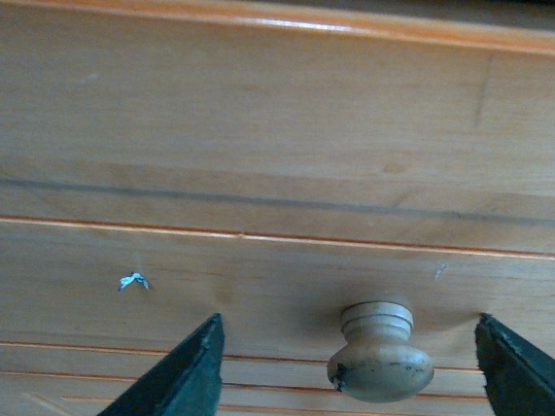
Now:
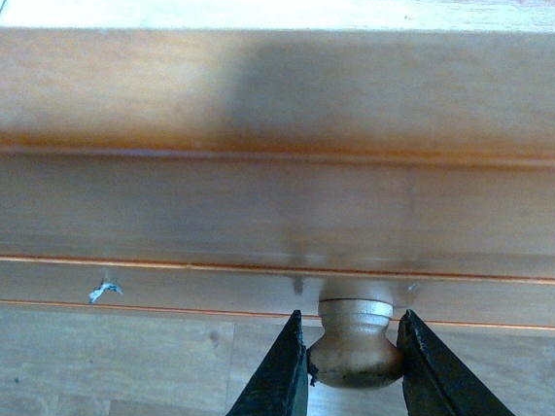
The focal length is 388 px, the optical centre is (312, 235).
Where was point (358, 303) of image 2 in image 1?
moved
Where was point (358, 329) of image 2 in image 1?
moved
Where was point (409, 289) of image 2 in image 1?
moved
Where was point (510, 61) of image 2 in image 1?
out of view
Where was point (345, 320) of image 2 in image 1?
moved
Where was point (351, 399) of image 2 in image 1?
out of view
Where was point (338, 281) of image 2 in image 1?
moved
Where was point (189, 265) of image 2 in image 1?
moved
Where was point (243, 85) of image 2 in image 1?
out of view
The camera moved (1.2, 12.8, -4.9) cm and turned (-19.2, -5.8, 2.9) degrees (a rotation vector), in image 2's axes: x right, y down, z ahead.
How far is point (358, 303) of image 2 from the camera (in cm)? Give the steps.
Same point in image 1: it moved, so can't triangulate
Depth ≈ 9.0 cm
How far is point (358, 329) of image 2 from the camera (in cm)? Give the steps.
Same point in image 1: it moved, so can't triangulate
Depth ≈ 8.3 cm
